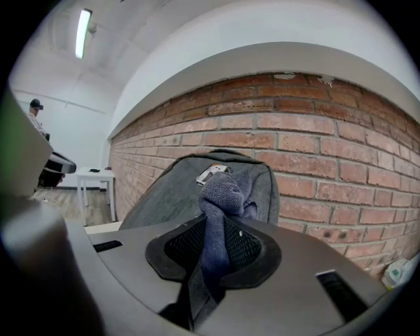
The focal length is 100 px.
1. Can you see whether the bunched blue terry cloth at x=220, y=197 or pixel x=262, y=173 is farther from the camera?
pixel x=262, y=173
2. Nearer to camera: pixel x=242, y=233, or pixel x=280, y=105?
pixel x=242, y=233
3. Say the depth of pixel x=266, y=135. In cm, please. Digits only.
25.1
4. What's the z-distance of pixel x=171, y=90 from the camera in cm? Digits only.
36.6
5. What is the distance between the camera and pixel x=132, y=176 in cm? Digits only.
68.7
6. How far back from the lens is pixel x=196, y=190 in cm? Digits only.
18.0
